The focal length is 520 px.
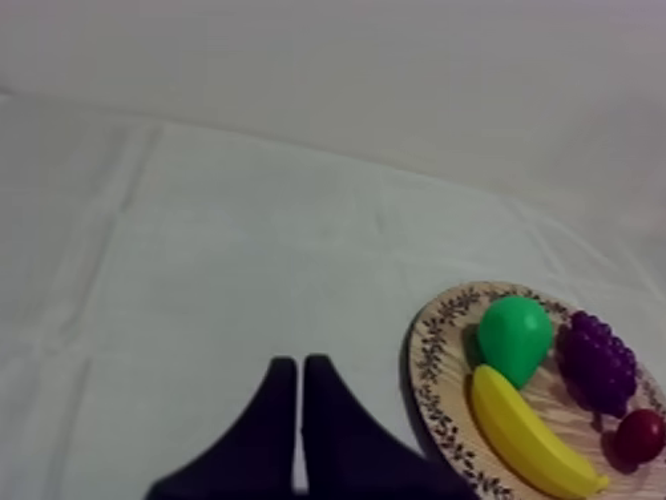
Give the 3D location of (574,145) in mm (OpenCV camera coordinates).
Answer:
(391, -166, 750)

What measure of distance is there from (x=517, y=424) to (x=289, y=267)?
0.24m

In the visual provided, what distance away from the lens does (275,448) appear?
0.08m

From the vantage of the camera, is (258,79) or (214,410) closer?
(214,410)

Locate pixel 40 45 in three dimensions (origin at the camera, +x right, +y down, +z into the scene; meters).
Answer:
(-0.378, -0.272, 0.556)

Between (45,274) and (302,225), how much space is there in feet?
0.86

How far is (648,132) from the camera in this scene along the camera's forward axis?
29.70 inches

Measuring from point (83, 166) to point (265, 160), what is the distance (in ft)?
0.73

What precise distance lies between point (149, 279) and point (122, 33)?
36.3 cm

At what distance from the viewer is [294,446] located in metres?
0.09

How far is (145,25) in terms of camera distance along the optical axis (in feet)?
1.87

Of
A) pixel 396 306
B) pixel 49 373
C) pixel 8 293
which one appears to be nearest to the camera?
pixel 49 373

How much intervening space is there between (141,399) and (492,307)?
11.74 inches

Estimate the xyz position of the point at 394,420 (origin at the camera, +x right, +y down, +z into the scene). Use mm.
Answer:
(46, 124, 360)

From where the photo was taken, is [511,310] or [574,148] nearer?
[511,310]

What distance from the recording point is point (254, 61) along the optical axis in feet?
2.03

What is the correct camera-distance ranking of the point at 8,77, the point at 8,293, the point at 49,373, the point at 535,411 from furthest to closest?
1. the point at 8,77
2. the point at 535,411
3. the point at 8,293
4. the point at 49,373

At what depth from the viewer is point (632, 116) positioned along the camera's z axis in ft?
2.41

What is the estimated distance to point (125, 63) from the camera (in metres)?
0.59

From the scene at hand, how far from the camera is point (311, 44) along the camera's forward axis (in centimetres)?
61.8

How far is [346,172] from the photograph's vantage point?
0.66 meters

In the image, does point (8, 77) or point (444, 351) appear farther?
point (8, 77)

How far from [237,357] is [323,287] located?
0.400 ft
